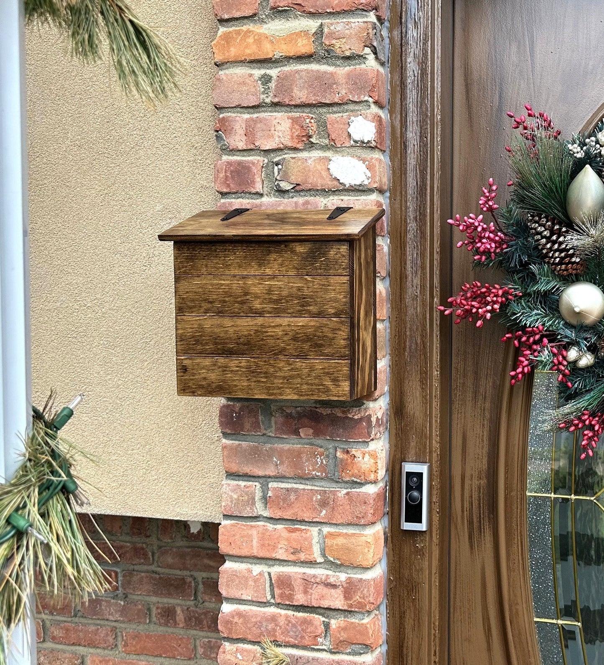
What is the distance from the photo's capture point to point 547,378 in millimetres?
1354

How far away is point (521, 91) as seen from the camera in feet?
4.45

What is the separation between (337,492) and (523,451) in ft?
1.34

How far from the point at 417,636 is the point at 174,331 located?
79 cm

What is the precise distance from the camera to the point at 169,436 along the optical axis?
144 cm

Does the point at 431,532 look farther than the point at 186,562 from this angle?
No

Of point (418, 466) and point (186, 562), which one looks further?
point (186, 562)

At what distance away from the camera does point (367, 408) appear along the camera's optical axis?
124 cm

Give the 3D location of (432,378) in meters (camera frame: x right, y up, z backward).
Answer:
(0.26, -0.09, -1.33)

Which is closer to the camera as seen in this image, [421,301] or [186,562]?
[421,301]

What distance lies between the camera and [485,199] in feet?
4.10

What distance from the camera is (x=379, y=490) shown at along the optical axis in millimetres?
1276

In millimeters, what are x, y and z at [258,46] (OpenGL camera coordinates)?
(-79, 514, -1225)

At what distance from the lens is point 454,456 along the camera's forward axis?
1.43 m

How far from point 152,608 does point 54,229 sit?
3.14 ft

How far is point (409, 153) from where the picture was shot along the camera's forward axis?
1.31 metres

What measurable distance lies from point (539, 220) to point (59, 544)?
3.19 feet

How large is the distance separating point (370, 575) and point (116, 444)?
0.60m

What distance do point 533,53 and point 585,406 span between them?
698 mm

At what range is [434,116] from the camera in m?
1.30

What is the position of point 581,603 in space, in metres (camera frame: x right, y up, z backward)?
(0.56, -0.54, -1.36)
